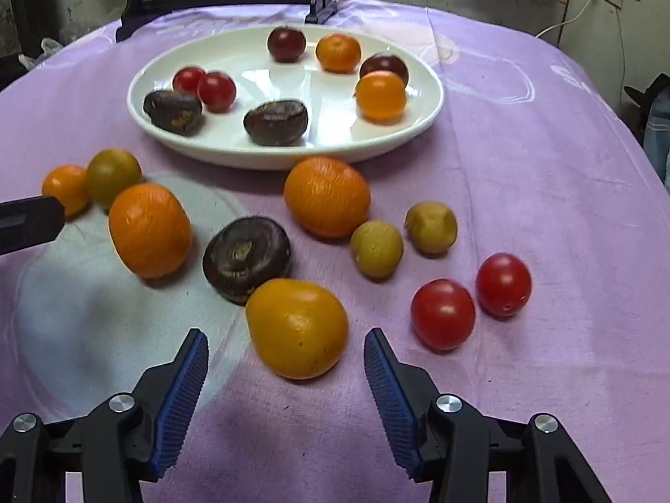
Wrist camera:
### will need to grip the yellow-orange fruit, how wide is it
(Unit: cm)
3.7

### What distance separates the dark chestnut @ (246,257) from the yellow-orange fruit @ (296,328)? (Unit: cm)
4.8

### When you look at this photo, can you tell me which of the two, the yellow-orange fruit or the dark chestnut, is positioned farther away from the camera that took it?
dark chestnut

